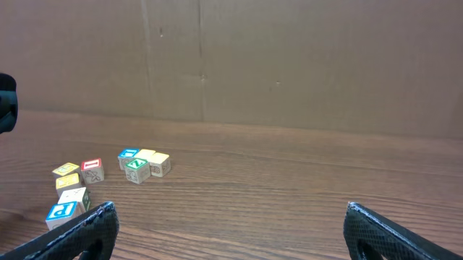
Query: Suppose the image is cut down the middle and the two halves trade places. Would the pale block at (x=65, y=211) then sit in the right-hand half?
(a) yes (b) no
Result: (a) yes
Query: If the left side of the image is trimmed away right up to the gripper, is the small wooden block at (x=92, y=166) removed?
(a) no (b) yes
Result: (b) yes
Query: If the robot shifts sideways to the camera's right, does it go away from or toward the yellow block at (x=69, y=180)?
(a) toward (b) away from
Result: (b) away from
